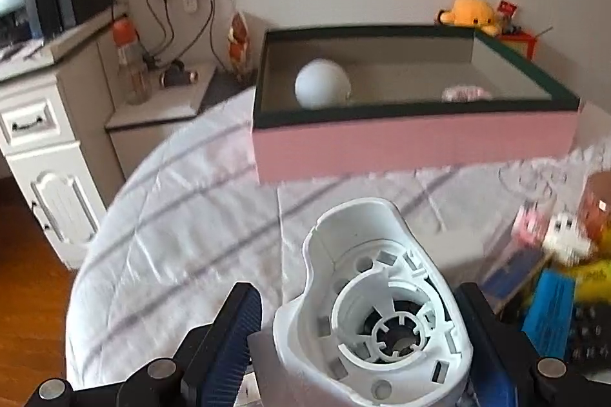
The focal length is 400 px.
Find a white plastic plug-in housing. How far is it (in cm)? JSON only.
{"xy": [372, 331], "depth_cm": 9.9}
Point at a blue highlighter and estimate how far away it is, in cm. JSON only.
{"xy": [553, 312], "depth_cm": 16.8}
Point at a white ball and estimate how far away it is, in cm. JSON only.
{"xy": [322, 83], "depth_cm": 30.1}
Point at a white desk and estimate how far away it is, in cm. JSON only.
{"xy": [33, 125], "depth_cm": 76.3}
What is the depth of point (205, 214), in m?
0.27
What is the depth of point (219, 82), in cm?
123.1
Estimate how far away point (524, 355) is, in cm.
7.7
